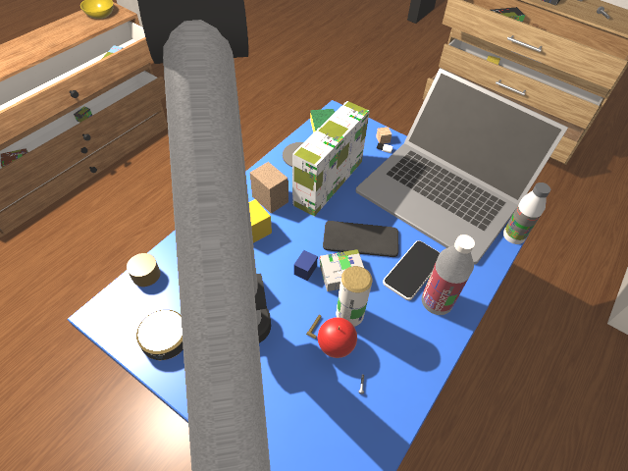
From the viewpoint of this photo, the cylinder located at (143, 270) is ninety centimetres away.
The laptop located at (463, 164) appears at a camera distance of one hundred eleven centimetres.
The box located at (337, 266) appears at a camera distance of ninety-three centimetres.
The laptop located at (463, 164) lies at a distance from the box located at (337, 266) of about forty-three centimetres.
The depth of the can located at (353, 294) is seventy-eight centimetres.
